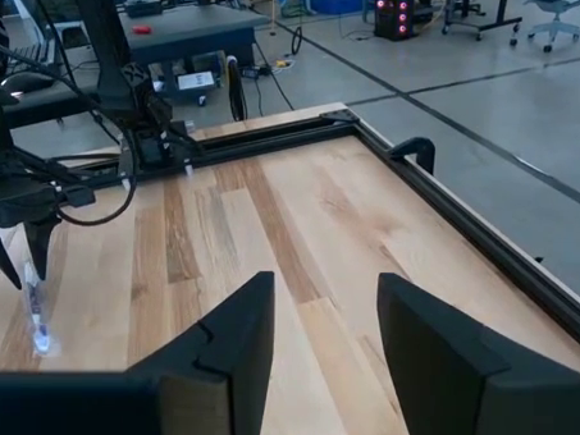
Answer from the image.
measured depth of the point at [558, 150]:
2.35 meters.
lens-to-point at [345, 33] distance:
5.04 meters.
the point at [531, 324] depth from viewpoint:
0.39 meters.
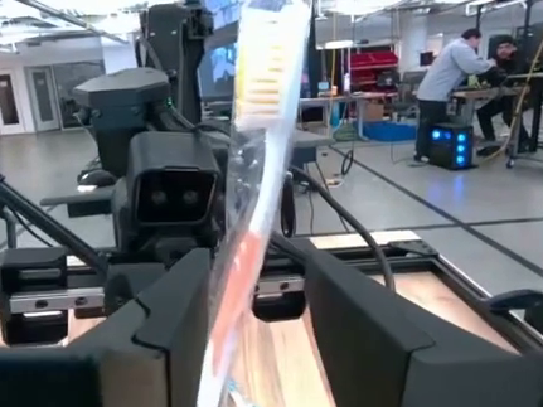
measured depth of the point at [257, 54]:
0.10 meters.
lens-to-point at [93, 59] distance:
4.32 meters.
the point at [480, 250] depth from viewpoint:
2.76 meters.
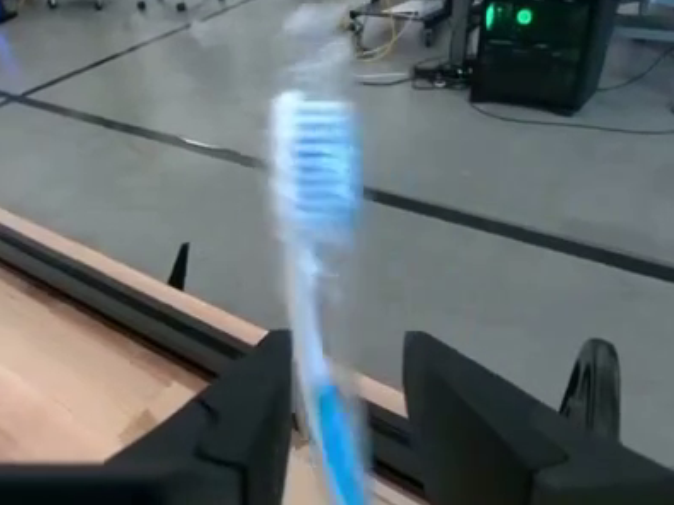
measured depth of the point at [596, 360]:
0.23 meters.
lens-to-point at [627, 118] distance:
2.41 meters.
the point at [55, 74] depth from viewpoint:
3.12 meters.
